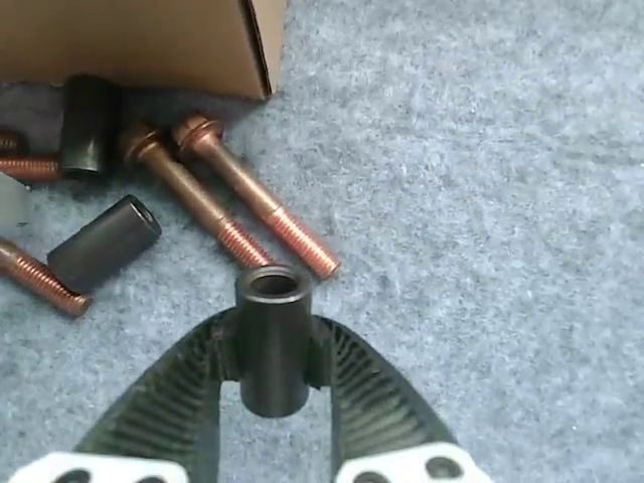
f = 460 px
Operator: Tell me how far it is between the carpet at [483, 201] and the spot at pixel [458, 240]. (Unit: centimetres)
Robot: 1.7 centimetres
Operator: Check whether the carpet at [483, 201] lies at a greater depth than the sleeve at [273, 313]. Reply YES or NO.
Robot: YES
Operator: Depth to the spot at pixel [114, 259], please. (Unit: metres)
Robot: 0.154 metres
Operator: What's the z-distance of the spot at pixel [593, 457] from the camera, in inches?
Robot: 5.9 inches
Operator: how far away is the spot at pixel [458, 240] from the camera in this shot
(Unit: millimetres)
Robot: 162 millimetres
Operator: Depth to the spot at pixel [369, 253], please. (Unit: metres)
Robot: 0.162 metres
